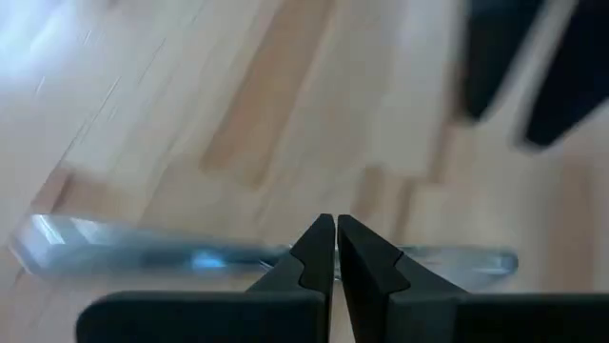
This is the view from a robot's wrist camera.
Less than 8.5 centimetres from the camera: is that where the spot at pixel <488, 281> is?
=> no
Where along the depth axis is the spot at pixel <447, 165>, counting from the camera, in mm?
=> It's 166 millimetres away.
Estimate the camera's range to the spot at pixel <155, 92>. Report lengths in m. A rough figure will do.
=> Maybe 0.15 metres.
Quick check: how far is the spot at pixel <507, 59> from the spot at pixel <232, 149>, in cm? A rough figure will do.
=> Roughly 11 centimetres.
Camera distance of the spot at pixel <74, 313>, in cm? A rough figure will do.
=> Approximately 12 centimetres.
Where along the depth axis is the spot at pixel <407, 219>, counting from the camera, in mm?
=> Depth: 153 millimetres.
